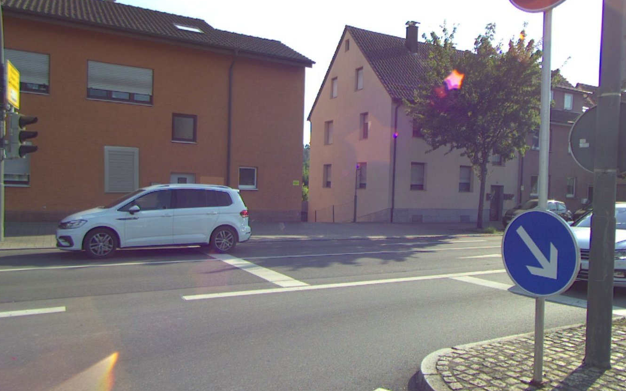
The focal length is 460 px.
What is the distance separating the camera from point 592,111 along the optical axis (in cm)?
375

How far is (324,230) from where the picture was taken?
17.6m

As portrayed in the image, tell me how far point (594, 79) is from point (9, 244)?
510 inches

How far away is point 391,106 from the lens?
23102 millimetres

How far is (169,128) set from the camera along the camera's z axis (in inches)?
726

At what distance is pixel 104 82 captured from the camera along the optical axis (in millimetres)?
17214

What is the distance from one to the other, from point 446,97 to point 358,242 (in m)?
8.09

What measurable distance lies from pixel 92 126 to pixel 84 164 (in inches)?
53.5

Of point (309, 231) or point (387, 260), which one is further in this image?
point (309, 231)

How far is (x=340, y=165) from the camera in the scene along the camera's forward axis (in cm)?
2717

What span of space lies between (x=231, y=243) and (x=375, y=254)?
3.67 metres

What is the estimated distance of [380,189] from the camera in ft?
77.3

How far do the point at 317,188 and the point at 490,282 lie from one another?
22.1 meters

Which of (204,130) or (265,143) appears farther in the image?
(265,143)

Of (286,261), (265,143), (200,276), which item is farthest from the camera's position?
(265,143)

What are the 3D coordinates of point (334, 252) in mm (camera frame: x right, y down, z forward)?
(562, 1414, 11933)

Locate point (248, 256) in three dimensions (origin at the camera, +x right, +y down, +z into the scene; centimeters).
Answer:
(-151, 138, 1081)

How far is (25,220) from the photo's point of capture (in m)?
16.1

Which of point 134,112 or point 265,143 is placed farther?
point 265,143

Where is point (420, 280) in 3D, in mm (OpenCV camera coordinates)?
(1889, 1447, 8137)

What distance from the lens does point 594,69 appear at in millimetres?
3695

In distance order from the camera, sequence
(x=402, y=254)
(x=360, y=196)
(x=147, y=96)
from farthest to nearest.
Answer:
(x=360, y=196), (x=147, y=96), (x=402, y=254)

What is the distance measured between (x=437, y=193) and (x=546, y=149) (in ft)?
30.3
